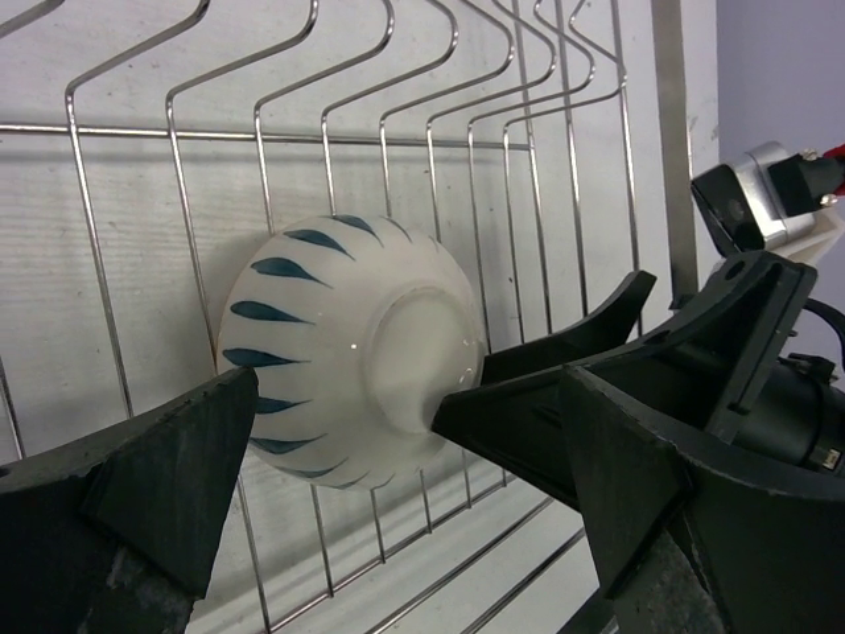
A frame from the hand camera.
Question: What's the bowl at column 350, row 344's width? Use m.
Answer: 0.088 m.

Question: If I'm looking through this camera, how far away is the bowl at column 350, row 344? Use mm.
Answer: 169 mm.

